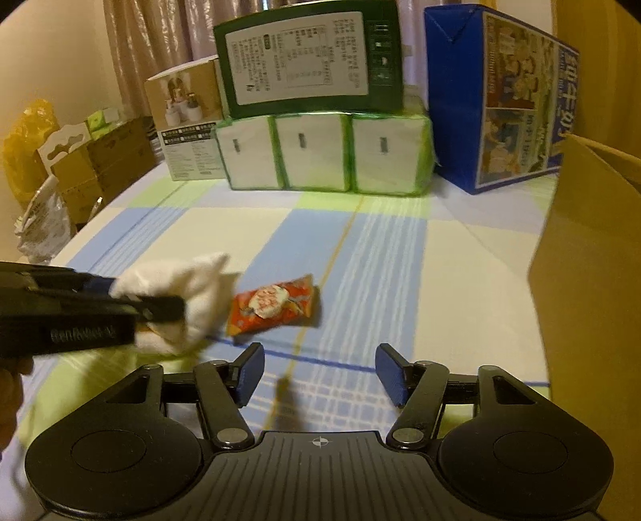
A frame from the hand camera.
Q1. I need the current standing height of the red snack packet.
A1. It's 19 mm tall.

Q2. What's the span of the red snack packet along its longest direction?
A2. I make the red snack packet about 63 mm.

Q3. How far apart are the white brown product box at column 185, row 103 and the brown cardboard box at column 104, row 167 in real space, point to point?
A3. About 803 mm apart.

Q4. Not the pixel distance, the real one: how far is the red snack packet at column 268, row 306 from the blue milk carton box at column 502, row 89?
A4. About 330 mm apart.

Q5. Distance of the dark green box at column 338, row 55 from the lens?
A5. Estimated at 236 mm.

